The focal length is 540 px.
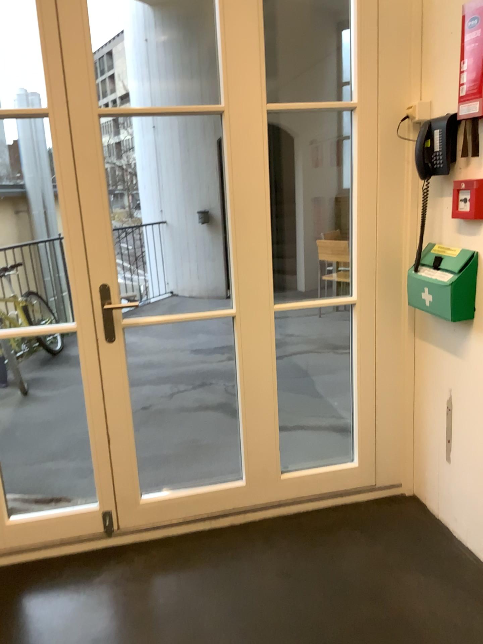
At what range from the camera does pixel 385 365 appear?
2.38 metres

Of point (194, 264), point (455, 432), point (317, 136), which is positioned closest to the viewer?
point (455, 432)

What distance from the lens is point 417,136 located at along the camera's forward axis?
6.63 feet

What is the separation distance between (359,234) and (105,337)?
3.64 ft

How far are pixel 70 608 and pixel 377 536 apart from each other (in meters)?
1.22

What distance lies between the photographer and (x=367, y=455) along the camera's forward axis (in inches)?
97.1

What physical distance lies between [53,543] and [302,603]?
1.05 metres

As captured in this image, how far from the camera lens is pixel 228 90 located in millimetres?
2008

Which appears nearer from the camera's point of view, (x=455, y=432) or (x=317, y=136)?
(x=455, y=432)

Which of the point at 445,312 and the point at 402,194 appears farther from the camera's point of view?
the point at 402,194

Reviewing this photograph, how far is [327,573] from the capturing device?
2031 mm

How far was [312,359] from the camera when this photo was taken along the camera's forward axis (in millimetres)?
3715

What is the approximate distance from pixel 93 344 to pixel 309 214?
1888 mm

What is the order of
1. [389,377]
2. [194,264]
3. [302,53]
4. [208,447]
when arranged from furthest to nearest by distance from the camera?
[194,264], [302,53], [208,447], [389,377]

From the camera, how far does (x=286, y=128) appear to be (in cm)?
401

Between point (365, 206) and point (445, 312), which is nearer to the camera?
point (445, 312)

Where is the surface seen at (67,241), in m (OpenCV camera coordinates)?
(-0.64, -0.27, 1.99)

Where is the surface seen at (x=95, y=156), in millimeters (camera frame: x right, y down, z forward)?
(-526, -577, 1953)

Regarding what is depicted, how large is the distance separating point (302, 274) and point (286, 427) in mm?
1148

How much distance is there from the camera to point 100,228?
2.01 meters

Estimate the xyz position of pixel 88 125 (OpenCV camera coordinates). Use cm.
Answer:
(-54, -67, 192)

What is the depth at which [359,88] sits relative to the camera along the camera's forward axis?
2100 mm

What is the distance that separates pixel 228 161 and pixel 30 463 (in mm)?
1956
